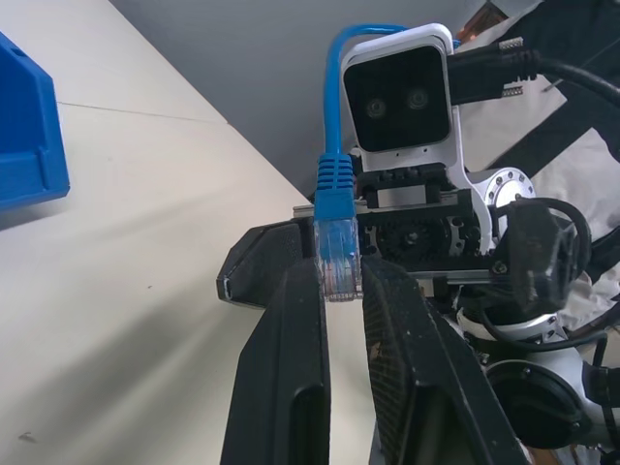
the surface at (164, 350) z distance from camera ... 24 cm
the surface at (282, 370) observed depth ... 6 cm
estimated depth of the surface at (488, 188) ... 26 cm
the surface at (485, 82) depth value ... 15 cm
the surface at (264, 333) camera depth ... 7 cm
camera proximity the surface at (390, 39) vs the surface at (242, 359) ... the surface at (242, 359)
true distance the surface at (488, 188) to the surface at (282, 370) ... 24 cm
